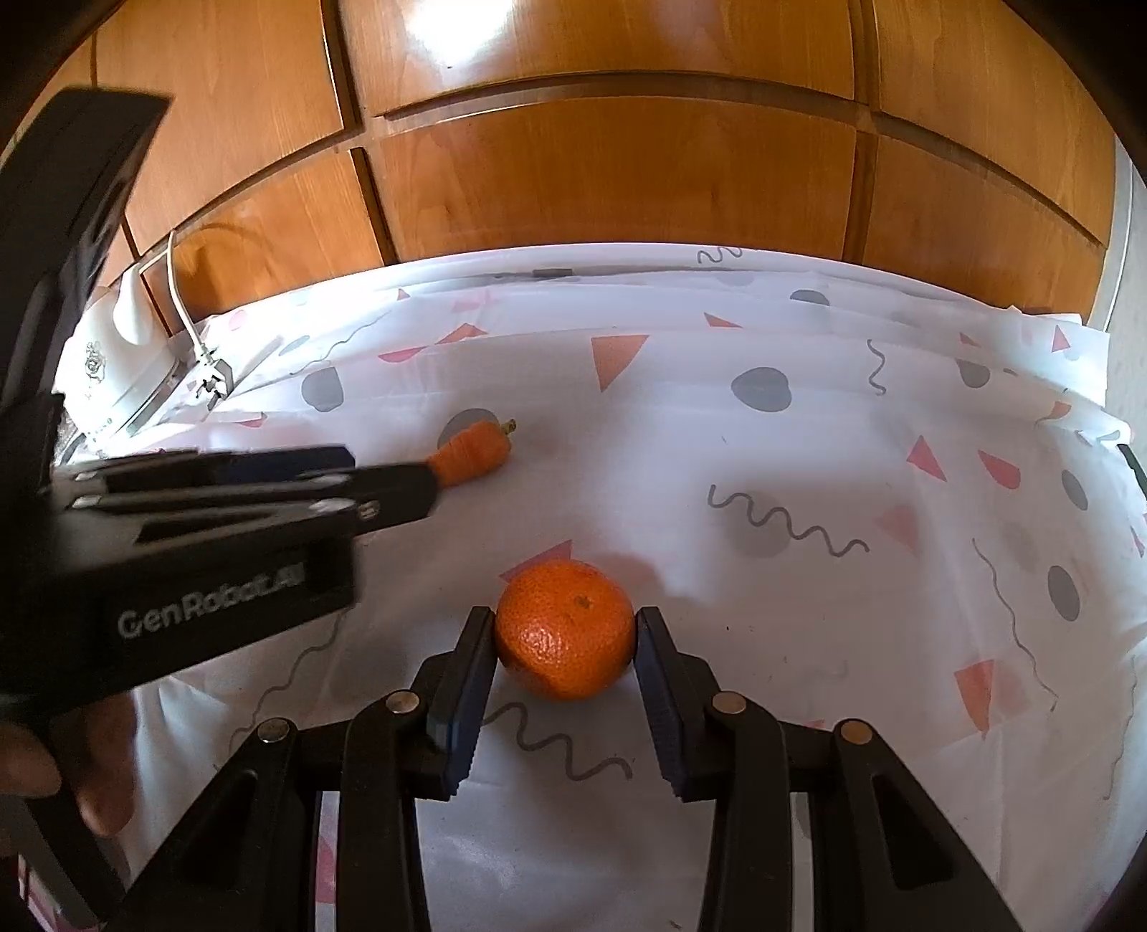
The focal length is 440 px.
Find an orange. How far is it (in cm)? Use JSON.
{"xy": [563, 626], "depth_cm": 10.4}
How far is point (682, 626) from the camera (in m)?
0.132
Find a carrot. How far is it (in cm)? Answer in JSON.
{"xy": [475, 451], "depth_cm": 17.3}
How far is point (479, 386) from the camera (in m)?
0.208
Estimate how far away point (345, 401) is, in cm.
21.9
